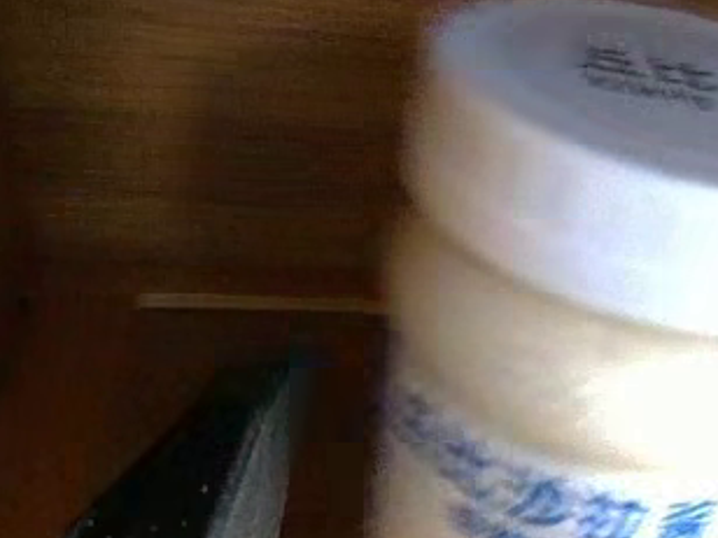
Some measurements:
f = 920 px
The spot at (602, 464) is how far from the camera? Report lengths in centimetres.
8.9

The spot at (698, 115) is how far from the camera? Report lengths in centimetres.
9.0

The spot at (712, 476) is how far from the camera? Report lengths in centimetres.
8.9

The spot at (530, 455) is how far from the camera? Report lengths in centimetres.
9.1

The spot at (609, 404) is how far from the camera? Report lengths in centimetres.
8.5

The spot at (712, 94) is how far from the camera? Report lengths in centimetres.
9.5

